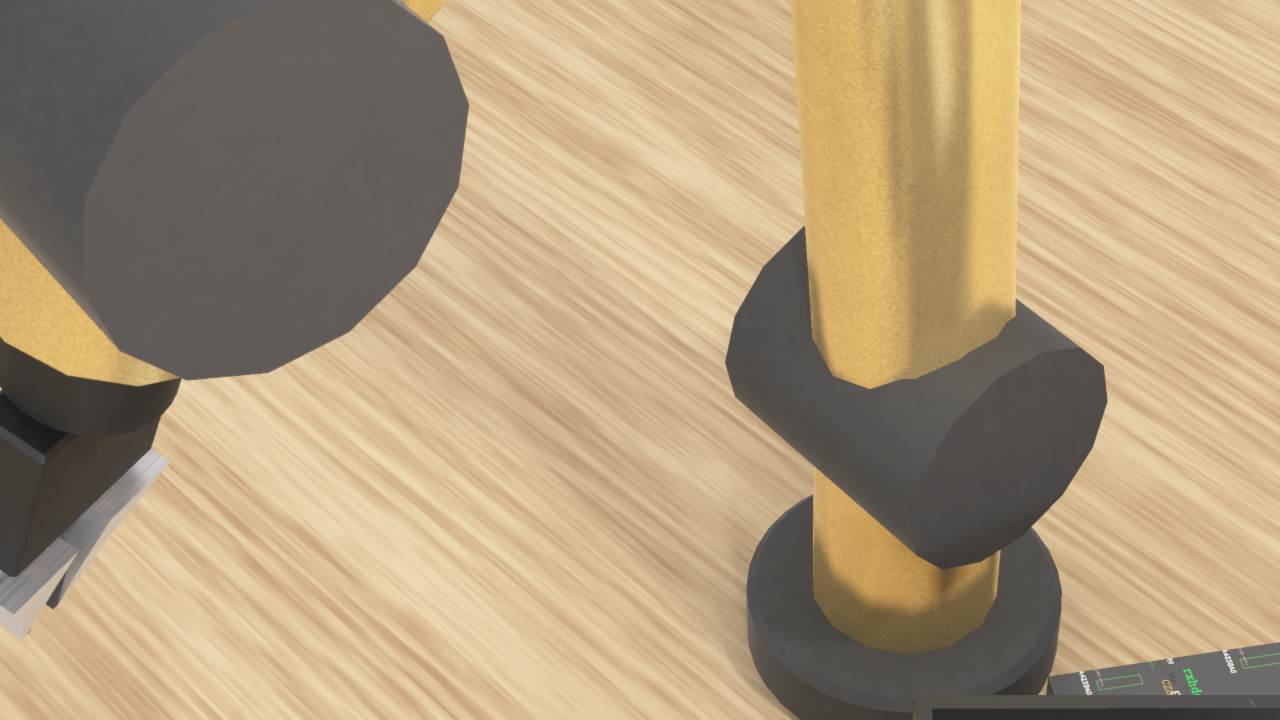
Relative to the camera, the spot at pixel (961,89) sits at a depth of 870 millimetres.
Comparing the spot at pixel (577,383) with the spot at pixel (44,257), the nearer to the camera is the spot at pixel (44,257).
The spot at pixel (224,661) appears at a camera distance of 1141 millimetres.
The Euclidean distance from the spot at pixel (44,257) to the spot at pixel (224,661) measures 567 millimetres.
